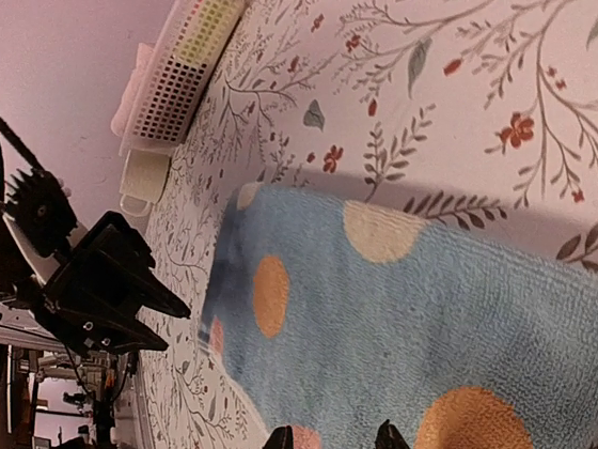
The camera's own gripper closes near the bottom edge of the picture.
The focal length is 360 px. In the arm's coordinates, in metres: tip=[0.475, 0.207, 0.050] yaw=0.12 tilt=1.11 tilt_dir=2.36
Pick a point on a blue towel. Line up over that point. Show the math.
Blue towel: at (355, 315)
Spot straight below the gripper: (405, 427)
Offset right in the image ≈ -0.020 m
Offset up in the image ≈ 0.042 m
Image right, in the arm's axes = (cos(yaw), sin(yaw)) = (cos(0.12), sin(0.12)) = (0.993, 0.120)
Image up, in the arm's axes = (-sin(yaw), cos(yaw)) = (-0.120, 0.993)
Move = offset right × image right + offset up × image up = -0.020 × (0.993, 0.120) + 0.042 × (-0.120, 0.993) = (-0.025, 0.039) m
Goal = tip + move = (0.475, 0.207) + (-0.025, 0.039) = (0.450, 0.246) m
Length of the move = √((-0.025)² + 0.039²) = 0.046 m
Lined up before moving (within 0.02 m)? 0.046 ≥ 0.02, so no
